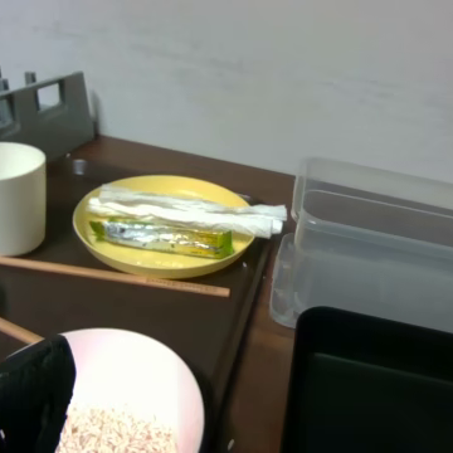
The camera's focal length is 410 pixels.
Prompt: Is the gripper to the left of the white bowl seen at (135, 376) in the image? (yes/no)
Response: No.

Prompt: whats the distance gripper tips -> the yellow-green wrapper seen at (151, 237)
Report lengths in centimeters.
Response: The fingertips are 30.6 cm from the yellow-green wrapper seen at (151, 237).

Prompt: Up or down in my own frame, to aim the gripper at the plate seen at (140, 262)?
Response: To aim directly at the plate seen at (140, 262), the end effector must shift, in its own frame, down.

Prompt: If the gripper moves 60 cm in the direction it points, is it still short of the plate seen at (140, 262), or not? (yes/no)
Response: No.

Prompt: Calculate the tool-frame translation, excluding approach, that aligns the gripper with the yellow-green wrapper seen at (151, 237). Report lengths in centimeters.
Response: The alignment correction needed for the yellow-green wrapper seen at (151, 237) in the gripper frame is 11.1 cm to the left and 9.7 cm down.

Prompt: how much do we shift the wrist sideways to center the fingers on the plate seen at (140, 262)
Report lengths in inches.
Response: It comes to 4.8 in to the left.

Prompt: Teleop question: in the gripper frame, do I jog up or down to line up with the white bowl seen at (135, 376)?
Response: In the gripper's frame, the vertical direction toward the white bowl seen at (135, 376) is down.

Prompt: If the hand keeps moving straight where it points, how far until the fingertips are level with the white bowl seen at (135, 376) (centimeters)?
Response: 12.5 cm or so.

